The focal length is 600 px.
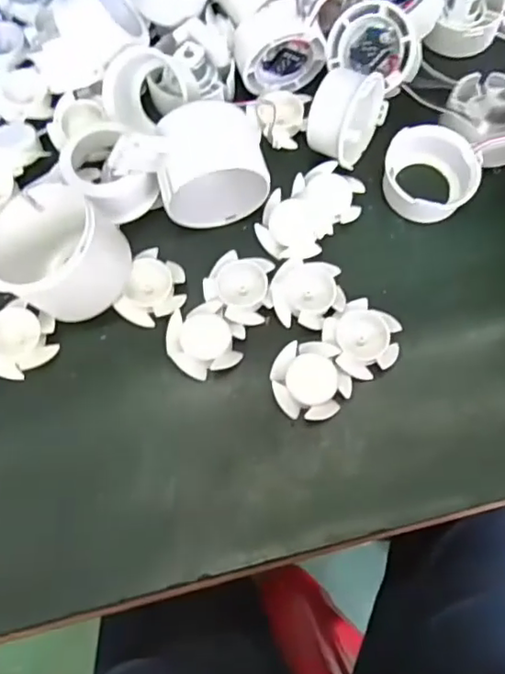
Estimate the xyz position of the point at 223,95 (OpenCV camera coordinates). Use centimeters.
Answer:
(-1.8, -15.0, 36.4)

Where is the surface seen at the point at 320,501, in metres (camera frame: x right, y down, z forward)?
(0.035, 0.083, 0.306)

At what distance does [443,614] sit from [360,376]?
281 mm

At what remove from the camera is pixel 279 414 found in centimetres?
31.7

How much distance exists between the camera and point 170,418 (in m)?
0.322

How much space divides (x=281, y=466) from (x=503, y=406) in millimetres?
123

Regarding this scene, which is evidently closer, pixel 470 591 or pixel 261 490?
pixel 261 490

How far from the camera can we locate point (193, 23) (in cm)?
35.2

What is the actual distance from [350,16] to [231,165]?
0.128 meters

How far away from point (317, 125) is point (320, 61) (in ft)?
0.186

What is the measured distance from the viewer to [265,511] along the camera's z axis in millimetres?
306

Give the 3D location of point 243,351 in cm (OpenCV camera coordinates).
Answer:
(-0.5, 0.8, 32.5)

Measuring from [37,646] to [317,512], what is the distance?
853 mm

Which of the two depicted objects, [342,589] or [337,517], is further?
[342,589]

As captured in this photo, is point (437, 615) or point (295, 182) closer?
point (295, 182)

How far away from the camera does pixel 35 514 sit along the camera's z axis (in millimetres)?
315

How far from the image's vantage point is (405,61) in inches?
13.56

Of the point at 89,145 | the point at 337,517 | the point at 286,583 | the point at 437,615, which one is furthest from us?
the point at 286,583

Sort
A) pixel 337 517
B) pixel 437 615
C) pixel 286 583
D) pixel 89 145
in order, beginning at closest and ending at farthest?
pixel 337 517 → pixel 89 145 → pixel 437 615 → pixel 286 583

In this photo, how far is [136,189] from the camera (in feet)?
1.080

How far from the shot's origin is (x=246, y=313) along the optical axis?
326 millimetres

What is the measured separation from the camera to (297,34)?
336 millimetres

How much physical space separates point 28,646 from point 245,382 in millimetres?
855
